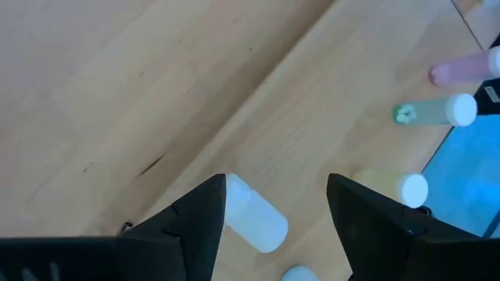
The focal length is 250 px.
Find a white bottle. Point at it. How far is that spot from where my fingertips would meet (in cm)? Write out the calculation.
Where the fingertips would meet: at (275, 186), depth ≈ 11.0 cm
White bottle: at (255, 221), depth ≈ 19.2 cm
Forward = object depth − fingertip depth = 19.2 − 11.0 = 8.2 cm
Right of the fingertips ≈ -0.7 cm
Down from the fingertips ≈ 4.1 cm
Distance = √(forward² + right² + down²) = √(8.2² + (-0.7)² + 4.1²) = 9.2 cm
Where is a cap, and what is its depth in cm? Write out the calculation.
Location: (461, 104)
Edge pixels: (461, 94), (461, 126)
Size in pixels = 126 − 94 = 32 px
Actual size ≈ 2.6 cm
Depth = focal length × actual size / size in pixels = 250 × 2.6 / 32 = 20.3 cm
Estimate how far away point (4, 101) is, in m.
0.195
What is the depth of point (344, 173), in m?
0.247
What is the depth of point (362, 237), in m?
0.074
